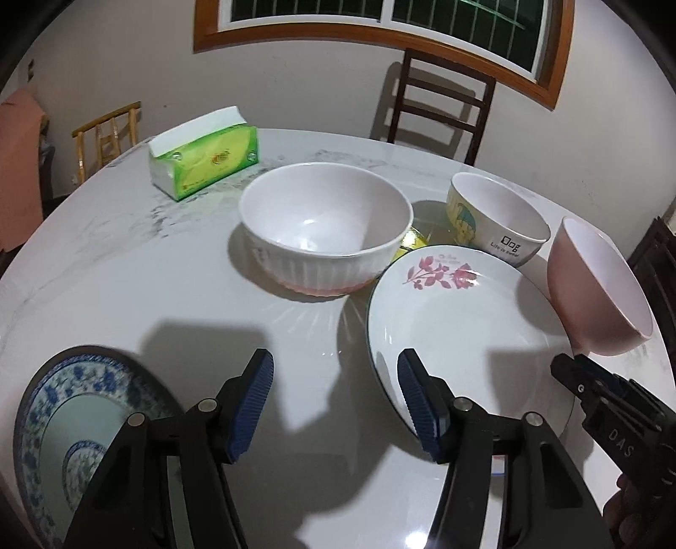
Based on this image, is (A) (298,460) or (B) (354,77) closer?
(A) (298,460)

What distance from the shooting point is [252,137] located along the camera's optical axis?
289 millimetres

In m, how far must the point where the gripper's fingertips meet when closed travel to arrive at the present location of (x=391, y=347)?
0.04

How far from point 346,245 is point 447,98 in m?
0.97

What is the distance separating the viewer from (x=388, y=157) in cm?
38.4

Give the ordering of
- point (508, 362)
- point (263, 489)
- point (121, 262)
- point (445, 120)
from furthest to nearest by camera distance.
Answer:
1. point (445, 120)
2. point (121, 262)
3. point (508, 362)
4. point (263, 489)

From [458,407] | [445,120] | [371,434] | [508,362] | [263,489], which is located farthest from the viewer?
[445,120]

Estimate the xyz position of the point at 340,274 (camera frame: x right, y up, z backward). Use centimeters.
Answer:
(0.2, 0.7, -14.2)

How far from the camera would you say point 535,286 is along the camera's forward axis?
17.7cm

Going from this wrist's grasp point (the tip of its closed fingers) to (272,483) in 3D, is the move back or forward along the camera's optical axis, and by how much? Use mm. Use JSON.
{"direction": "back", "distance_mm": 26}

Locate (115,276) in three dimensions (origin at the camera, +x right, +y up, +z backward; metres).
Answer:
(-0.205, 0.010, -0.177)

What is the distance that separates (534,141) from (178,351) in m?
1.33

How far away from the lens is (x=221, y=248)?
21.1cm

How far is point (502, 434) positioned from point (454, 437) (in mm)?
17

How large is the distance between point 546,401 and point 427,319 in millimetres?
123

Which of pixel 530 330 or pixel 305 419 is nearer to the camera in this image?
pixel 305 419

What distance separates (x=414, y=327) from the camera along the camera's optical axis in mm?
178

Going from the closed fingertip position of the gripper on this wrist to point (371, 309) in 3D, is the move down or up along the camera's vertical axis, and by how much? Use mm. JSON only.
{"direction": "up", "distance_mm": 22}

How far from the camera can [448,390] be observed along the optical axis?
0.270 feet

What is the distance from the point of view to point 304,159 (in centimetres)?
34.6

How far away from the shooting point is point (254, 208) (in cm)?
16.5

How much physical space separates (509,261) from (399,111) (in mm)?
800

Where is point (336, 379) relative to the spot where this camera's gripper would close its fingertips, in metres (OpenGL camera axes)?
(0.000, -0.021, -0.018)

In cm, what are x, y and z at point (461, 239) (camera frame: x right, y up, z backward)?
(11.2, 4.3, -21.3)

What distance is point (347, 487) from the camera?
0.11 metres

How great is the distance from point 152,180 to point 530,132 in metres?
1.29

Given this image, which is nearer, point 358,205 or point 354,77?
point 358,205
